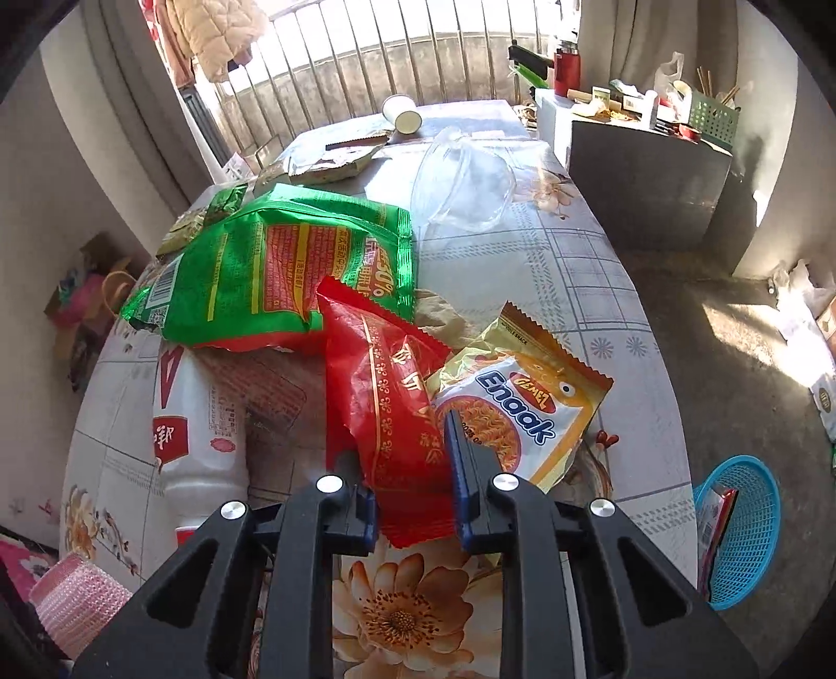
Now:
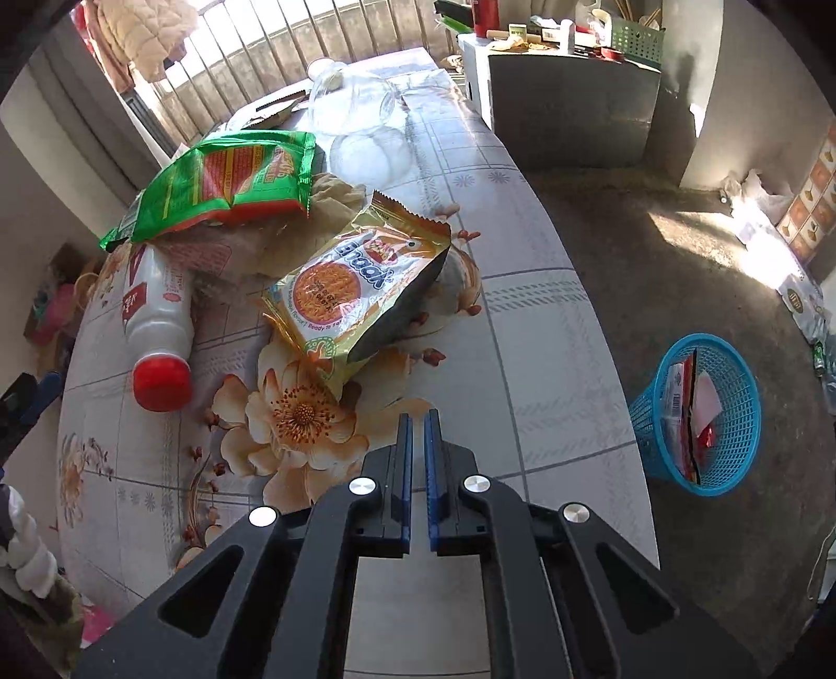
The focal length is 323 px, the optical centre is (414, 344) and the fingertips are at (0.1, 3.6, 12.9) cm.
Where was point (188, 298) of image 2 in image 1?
[244, 442]
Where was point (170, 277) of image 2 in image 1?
[218, 412]
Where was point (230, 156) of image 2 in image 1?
[304, 237]
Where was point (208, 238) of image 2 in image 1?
[274, 367]
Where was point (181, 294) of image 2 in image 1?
[234, 439]
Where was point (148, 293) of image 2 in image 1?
[189, 438]
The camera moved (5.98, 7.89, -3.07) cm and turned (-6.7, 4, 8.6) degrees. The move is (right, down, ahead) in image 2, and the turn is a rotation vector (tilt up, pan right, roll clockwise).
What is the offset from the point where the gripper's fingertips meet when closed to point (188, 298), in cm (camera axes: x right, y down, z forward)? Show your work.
Match in image 1: (244, 442)
Lens distortion: too large to triangulate
Depth ~ 17.7 cm
Right of the camera ~ -15.2 cm
Down from the camera ~ -3.1 cm
From the fingertips = (right, down, depth) - fingertips = (-15.2, -3.1, 17.7) - (0.1, 3.6, 12.9) = (-15.3, -6.7, 4.8) cm
If I closed now, would that point be between the fingertips? no
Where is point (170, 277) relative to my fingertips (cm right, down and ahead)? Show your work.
Match in image 1: (218, 412)
Lens distortion: too large to triangulate
Depth ~ 16.7 cm
Right of the camera ~ -16.4 cm
Down from the camera ~ -4.5 cm
From the fingertips = (right, down, depth) - fingertips = (-16.4, -4.5, 16.7) - (0.1, 3.6, 12.9) = (-16.5, -8.1, 3.8) cm
If I closed now, would that point be between the fingertips? no
